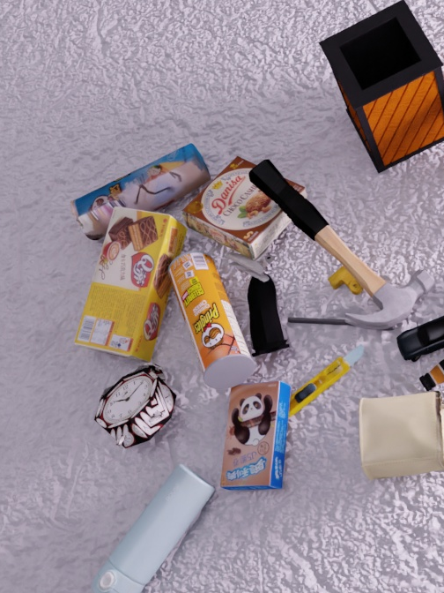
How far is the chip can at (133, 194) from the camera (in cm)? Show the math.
Opposite edges: (78, 223), (204, 160)
Real size parallel to the image plane ≈ 23.5 cm
Apparent size = √((204 - 78)² + (223 - 160)²) = 141 px
Focal length ≈ 810 px
Distance = focal length × real size / apparent size = 810 × 23.5 / 141 = 135.0 cm
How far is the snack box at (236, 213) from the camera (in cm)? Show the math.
Opposite edges: (189, 228), (254, 163)
Real size parallel to the image plane ≈ 14.6 cm
Apparent size = √((254 - 189)² + (228 - 163)²) = 92 px
Distance = focal length × real size / apparent size = 810 × 14.6 / 92 = 128.5 cm
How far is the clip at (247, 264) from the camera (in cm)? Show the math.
Opposite edges: (223, 256), (268, 265)
Real size parallel to the image plane ≈ 7.2 cm
Apparent size = √((268 - 223)² + (265 - 256)²) = 46 px
Distance = focal length × real size / apparent size = 810 × 7.2 / 46 = 126.8 cm
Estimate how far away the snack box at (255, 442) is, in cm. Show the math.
Opposite edges: (260, 382), (250, 489)
Real size parallel to the image plane ≈ 15.3 cm
Apparent size = √((260 - 250)² + (489 - 382)²) = 107 px
Distance = focal length × real size / apparent size = 810 × 15.3 / 107 = 115.8 cm
